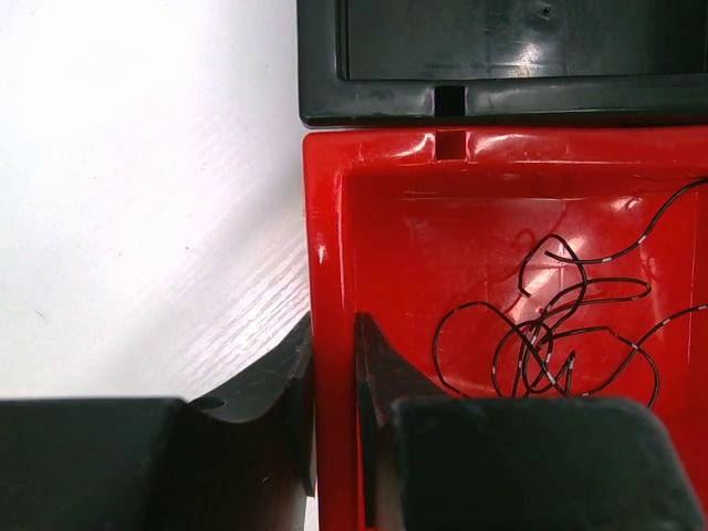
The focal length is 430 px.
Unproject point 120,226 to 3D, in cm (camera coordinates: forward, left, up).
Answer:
(18.5, 10.2, 2.0)

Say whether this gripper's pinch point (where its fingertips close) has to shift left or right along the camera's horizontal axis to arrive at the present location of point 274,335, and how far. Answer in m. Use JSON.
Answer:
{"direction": "left", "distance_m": 0.030}

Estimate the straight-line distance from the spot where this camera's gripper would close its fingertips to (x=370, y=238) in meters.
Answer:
0.04

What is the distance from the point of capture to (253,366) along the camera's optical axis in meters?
0.10

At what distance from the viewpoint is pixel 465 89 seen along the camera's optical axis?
96 mm

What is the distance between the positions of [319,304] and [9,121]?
0.17 m

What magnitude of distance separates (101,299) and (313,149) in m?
0.14

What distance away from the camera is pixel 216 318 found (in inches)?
7.41

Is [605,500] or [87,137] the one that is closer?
[605,500]

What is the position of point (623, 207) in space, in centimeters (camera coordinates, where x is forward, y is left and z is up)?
(17.0, -10.6, 2.5)

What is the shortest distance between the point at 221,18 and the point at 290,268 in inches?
4.13

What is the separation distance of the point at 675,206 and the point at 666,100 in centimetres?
9.3

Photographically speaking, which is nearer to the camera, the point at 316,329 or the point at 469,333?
the point at 316,329

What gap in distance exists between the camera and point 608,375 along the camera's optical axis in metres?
0.18

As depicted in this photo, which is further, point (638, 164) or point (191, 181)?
point (191, 181)

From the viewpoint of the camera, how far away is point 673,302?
17.6cm

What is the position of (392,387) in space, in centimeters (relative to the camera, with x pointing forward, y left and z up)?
(8.1, -0.7, -2.2)

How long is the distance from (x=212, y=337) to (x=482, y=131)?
5.63 inches

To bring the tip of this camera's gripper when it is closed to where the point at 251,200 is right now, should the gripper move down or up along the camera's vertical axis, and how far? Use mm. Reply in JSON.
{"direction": "up", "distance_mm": 46}

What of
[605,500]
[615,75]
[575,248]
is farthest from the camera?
[575,248]

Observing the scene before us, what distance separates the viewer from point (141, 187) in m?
0.18

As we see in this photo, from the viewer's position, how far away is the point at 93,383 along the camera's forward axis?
19.4cm

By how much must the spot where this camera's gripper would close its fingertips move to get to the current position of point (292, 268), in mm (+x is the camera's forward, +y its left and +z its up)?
(35, 22, 18)

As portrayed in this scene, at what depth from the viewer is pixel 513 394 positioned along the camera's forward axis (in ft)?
0.60

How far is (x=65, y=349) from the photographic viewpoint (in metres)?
0.19

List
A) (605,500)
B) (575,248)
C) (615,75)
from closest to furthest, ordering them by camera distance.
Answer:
(605,500)
(615,75)
(575,248)

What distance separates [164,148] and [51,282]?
7.9 cm
